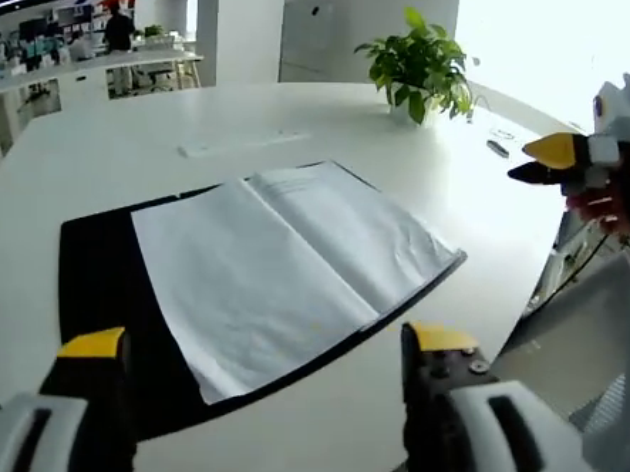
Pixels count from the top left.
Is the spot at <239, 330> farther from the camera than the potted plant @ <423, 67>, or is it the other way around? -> the potted plant @ <423, 67>
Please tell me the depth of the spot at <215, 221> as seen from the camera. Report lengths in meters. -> 0.374 m
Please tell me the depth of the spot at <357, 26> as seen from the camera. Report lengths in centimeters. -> 253.3 cm
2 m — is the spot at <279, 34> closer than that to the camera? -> no
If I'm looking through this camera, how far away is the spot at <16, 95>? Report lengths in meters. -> 1.649 m
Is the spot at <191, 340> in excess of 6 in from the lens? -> yes
